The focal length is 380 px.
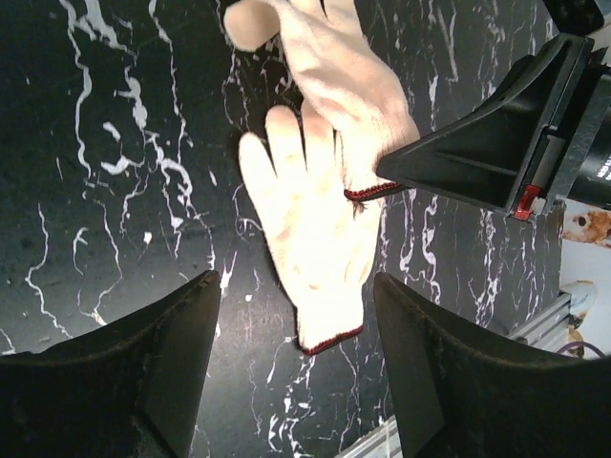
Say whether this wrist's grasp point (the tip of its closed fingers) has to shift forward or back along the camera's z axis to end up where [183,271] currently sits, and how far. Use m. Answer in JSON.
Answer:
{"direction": "forward", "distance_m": 0.108}

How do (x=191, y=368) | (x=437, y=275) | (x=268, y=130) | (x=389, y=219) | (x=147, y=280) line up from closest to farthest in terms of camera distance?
(x=191, y=368) < (x=147, y=280) < (x=268, y=130) < (x=389, y=219) < (x=437, y=275)

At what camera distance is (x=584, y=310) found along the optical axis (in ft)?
2.324

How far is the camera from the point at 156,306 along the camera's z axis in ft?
0.338

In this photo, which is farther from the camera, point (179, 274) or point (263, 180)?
point (263, 180)

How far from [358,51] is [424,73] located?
0.166m

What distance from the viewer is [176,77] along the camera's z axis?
0.238 m

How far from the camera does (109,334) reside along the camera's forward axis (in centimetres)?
8.3

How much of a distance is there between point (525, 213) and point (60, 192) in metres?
0.265

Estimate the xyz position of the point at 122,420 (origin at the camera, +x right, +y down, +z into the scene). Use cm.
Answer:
(-3.3, 3.5, 6.9)

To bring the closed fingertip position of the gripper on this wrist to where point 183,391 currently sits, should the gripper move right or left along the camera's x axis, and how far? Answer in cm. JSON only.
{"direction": "left", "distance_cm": 3.1}

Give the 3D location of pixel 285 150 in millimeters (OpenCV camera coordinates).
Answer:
(-9, -63, 290)

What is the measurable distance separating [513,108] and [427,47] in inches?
8.14

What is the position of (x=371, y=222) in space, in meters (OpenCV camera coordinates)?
(0.069, -0.009, 0.353)

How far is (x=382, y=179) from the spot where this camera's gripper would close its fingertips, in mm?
121

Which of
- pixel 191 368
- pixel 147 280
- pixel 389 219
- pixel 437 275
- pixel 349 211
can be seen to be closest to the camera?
pixel 191 368

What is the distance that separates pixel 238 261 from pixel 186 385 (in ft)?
0.582

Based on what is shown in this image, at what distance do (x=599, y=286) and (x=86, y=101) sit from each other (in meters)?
0.841

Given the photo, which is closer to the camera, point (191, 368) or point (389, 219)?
point (191, 368)

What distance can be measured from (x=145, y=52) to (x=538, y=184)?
24.4 centimetres

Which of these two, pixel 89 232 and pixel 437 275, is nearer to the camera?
pixel 89 232

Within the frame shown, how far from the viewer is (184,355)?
10.5cm

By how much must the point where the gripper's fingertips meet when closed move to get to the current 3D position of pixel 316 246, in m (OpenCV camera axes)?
(0.016, -0.007, 0.170)

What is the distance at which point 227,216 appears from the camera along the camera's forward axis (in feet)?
0.892

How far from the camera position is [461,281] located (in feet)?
1.560

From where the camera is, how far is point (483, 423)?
6.2 cm

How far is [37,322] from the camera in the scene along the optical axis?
210 mm
